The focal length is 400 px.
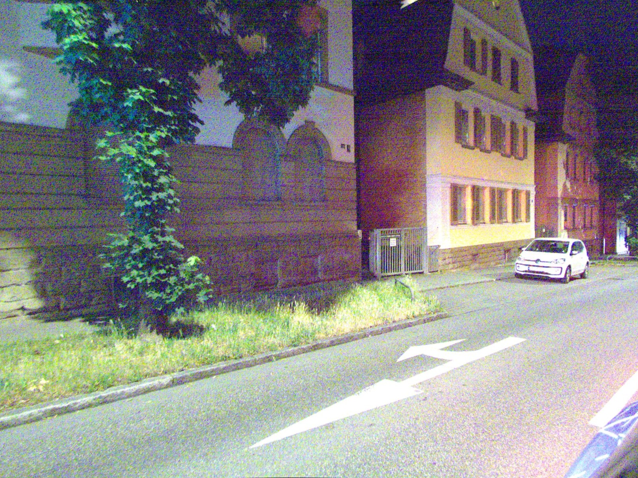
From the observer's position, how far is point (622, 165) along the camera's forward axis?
23.5m

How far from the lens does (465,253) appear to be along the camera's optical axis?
630 inches

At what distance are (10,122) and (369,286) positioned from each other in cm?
746

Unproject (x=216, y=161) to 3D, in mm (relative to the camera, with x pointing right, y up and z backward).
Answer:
(-2203, 1608, -8391)

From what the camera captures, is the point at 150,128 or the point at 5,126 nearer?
the point at 150,128

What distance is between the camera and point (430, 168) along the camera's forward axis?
15.2 metres

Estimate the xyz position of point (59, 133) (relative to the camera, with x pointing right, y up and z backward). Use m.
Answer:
(-4.32, 1.70, -6.31)

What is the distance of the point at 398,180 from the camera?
53.3ft

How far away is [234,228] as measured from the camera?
8.74 metres

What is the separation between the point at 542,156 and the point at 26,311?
26.5m

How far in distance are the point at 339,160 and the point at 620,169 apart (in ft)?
71.0

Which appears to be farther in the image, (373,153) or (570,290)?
(373,153)

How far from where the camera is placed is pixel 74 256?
6.46 meters

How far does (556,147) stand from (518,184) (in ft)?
21.8

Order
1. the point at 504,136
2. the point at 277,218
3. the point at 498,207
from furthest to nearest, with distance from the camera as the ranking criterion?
1. the point at 504,136
2. the point at 498,207
3. the point at 277,218

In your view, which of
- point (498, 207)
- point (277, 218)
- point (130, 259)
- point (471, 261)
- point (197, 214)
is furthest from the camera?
point (498, 207)

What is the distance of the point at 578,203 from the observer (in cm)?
2668

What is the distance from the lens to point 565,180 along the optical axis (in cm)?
2451

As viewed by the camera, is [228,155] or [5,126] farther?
[228,155]

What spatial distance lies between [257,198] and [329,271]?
2925 millimetres

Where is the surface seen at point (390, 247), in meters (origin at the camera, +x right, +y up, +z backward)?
(2.26, -0.27, -12.87)

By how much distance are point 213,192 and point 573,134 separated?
2352 centimetres

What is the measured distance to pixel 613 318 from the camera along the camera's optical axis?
7622 mm
